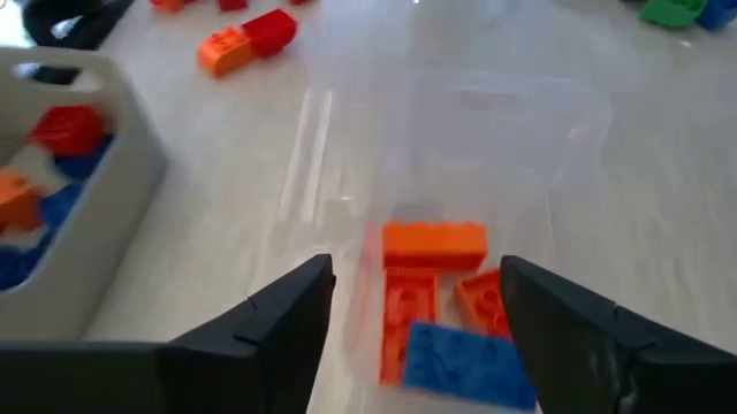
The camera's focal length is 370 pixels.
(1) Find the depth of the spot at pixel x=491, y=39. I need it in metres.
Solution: 0.387 m
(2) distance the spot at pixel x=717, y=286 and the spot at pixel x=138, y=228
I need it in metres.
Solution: 0.410 m
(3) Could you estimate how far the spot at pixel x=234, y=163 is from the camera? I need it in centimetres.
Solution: 30.5 cm
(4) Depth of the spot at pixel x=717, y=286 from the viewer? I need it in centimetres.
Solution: 25.1 cm
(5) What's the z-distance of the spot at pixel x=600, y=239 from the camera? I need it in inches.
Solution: 10.6 in
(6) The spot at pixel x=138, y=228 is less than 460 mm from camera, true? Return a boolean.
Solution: True
